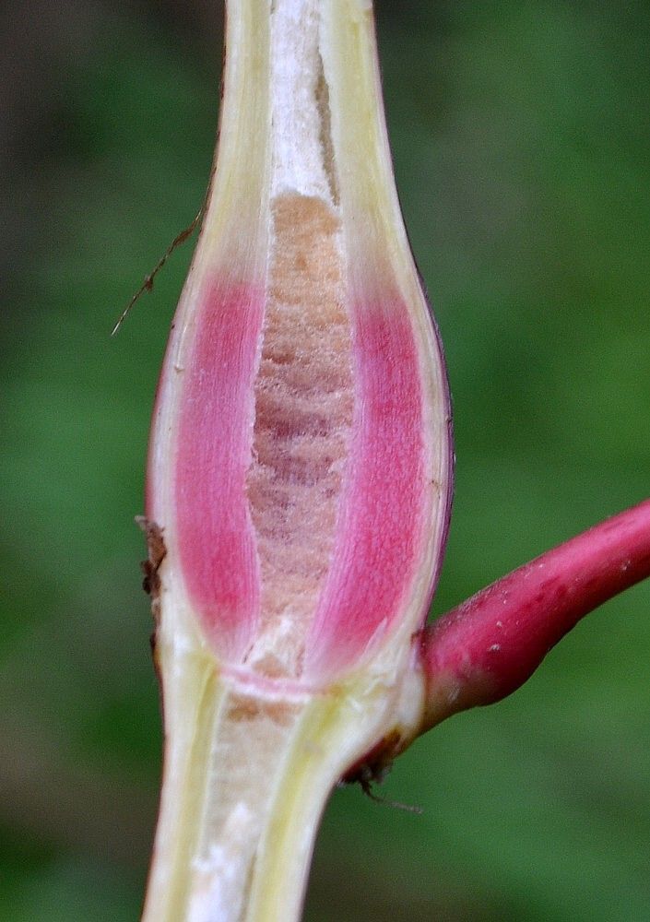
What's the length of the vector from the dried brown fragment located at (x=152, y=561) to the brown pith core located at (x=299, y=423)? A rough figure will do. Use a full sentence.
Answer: Measured in 3D, the distance from the dried brown fragment located at (x=152, y=561) to the brown pith core located at (x=299, y=423) is 1 cm.
